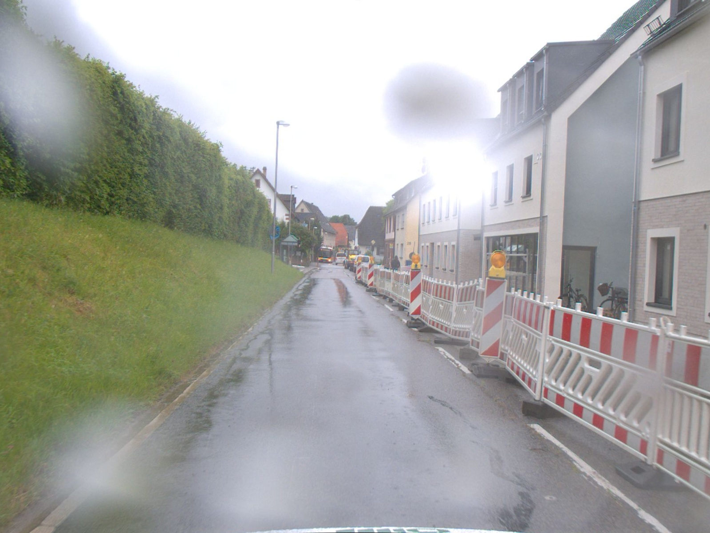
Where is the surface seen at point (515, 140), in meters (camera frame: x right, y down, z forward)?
(6.03, -4.49, 26.81)

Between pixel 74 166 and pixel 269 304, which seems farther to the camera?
pixel 269 304

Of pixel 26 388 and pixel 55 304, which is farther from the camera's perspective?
pixel 55 304

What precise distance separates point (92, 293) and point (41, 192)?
611 cm

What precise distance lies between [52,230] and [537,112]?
18710 millimetres

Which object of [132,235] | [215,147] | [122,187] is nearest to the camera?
[132,235]

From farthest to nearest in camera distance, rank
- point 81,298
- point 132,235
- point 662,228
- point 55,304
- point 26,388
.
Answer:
1. point 132,235
2. point 662,228
3. point 81,298
4. point 55,304
5. point 26,388

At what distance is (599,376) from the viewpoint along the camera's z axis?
6236 mm

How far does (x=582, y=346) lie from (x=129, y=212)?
1710cm

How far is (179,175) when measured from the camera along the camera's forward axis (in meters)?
26.1

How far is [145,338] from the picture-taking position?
967cm

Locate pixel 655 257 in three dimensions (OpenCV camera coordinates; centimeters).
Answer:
(631, -17, 1506)

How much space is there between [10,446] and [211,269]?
15941 millimetres

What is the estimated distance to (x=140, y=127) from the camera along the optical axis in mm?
20440

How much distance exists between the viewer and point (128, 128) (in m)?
19.5

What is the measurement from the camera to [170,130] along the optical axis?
23.4 metres

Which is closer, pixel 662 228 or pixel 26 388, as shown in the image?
pixel 26 388

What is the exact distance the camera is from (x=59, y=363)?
647 centimetres

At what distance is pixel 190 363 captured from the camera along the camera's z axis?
9278 mm

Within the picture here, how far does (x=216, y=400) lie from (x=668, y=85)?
1152cm

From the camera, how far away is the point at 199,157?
2851cm

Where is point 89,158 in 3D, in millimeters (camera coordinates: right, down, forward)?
(-5703, -2201, 15361)

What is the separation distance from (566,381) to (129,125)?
16078 mm
